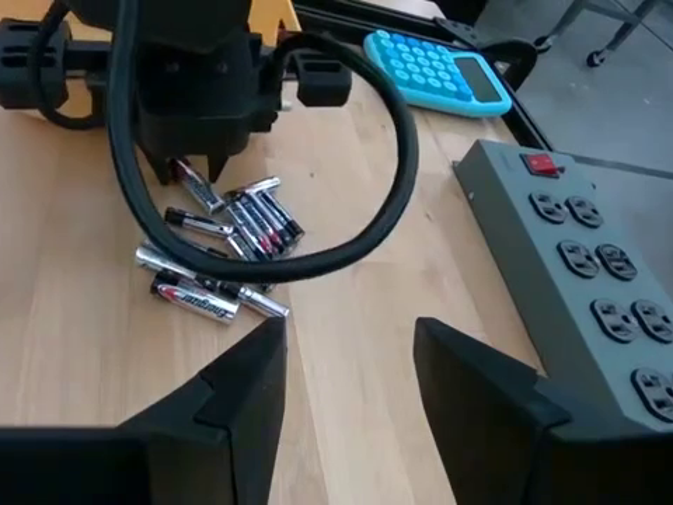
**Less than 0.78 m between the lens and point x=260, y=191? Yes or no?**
yes

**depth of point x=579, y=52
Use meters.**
approximately 3.589 m

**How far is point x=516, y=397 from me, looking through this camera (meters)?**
approximately 0.069 m

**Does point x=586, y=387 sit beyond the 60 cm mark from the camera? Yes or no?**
no

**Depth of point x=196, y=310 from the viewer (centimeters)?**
approximately 24.8 cm

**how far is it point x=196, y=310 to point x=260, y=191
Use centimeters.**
approximately 10.3 cm

